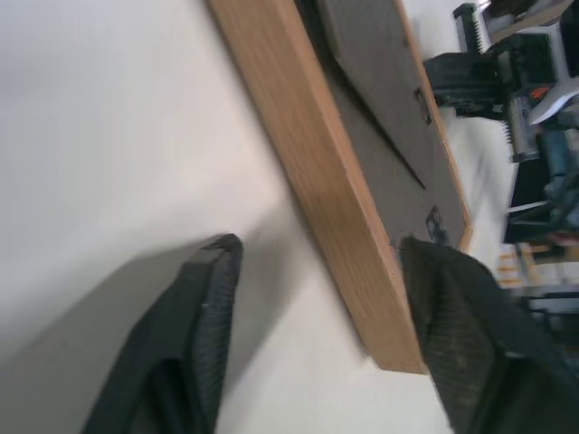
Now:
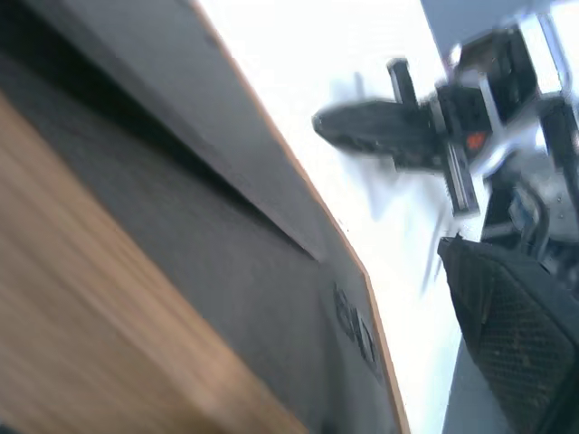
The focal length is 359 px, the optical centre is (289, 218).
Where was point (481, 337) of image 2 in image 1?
on the gripper
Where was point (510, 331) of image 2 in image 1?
on the gripper
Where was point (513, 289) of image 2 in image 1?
on the gripper
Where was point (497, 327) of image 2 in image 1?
on the gripper
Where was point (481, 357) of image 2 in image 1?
on the gripper
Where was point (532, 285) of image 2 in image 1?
on the gripper
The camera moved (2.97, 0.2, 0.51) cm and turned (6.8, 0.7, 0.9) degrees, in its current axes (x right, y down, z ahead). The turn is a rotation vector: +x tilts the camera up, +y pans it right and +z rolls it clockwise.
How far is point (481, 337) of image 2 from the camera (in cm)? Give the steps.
Match in image 1: it moves with the camera, so can't triangulate
Depth by eye ≈ 8.0 cm
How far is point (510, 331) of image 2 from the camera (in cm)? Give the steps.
Match in image 1: it moves with the camera, so can't triangulate
Depth by eye ≈ 7.0 cm
